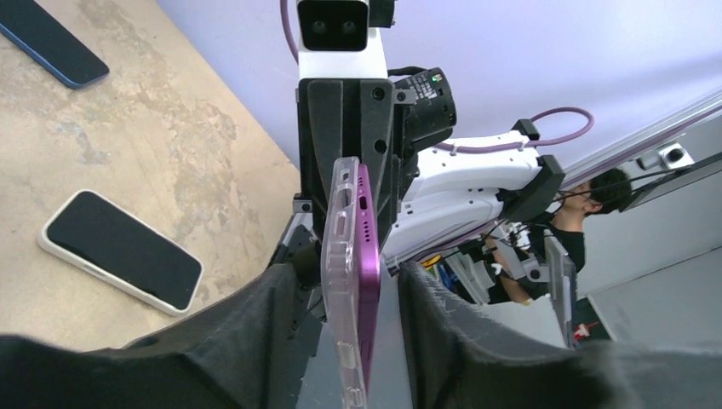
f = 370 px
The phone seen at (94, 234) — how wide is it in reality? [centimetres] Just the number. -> 7.3
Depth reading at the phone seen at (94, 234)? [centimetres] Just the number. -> 34.3
